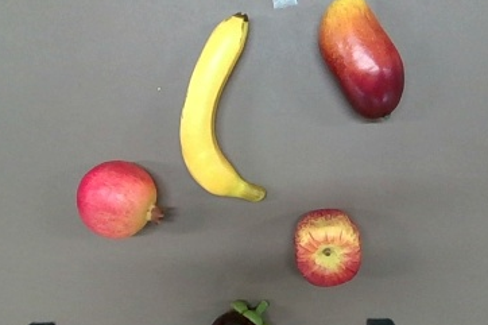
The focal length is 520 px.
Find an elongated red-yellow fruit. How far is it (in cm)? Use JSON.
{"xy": [356, 47], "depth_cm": 47.8}
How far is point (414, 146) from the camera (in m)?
0.53
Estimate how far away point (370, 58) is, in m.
0.48
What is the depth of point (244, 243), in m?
0.56
